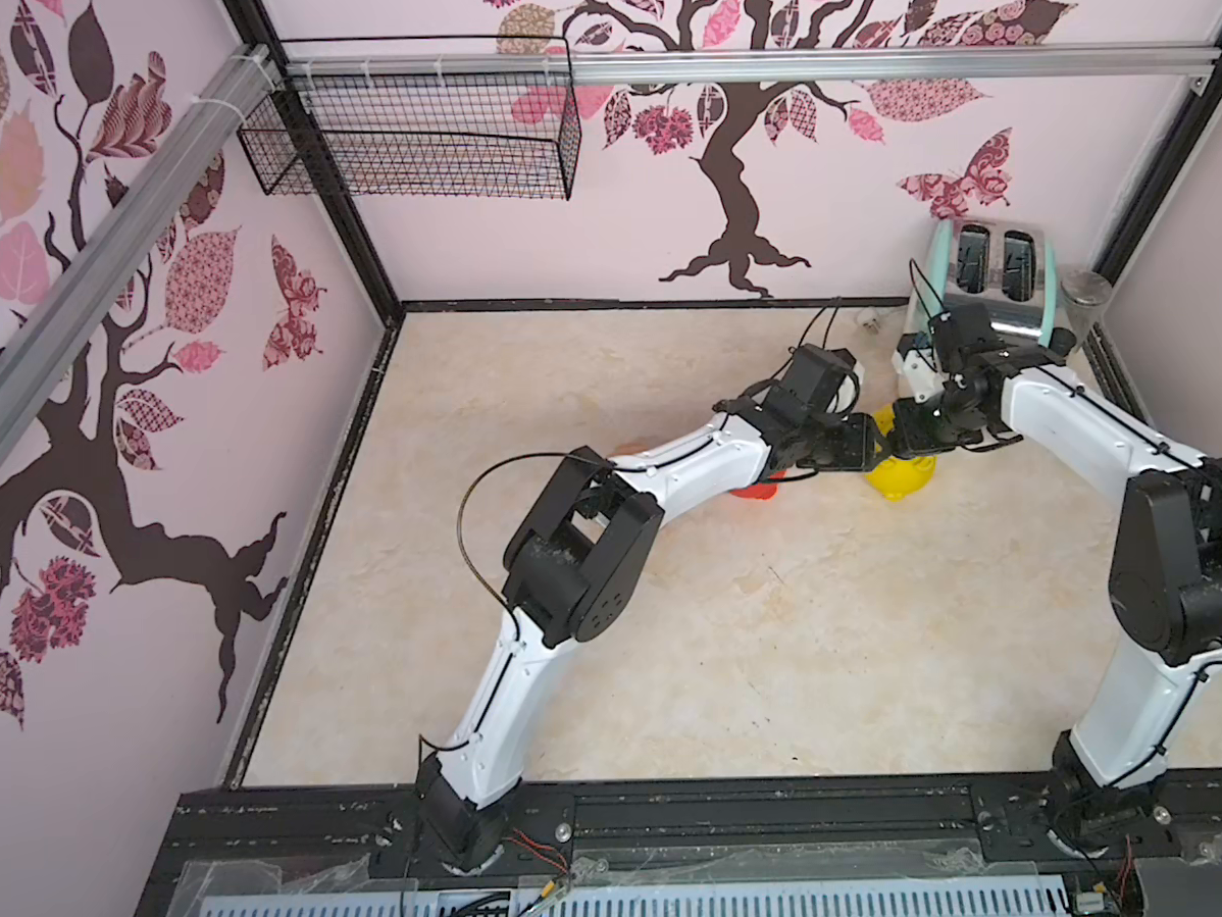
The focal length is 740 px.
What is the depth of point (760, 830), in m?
0.761
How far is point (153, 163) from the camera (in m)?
0.738
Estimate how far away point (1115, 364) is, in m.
1.217
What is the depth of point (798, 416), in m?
0.778
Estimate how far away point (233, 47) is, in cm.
87.5
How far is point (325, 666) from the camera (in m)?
0.856
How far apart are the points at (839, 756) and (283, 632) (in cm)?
69.7
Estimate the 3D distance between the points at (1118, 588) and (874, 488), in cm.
46.7
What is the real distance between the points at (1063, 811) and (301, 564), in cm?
93.9
